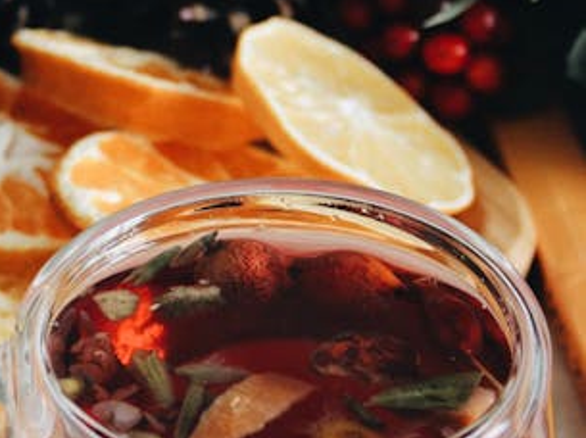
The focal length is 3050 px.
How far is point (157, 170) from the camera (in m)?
0.667
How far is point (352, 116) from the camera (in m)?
0.673
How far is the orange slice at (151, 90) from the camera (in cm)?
68.3
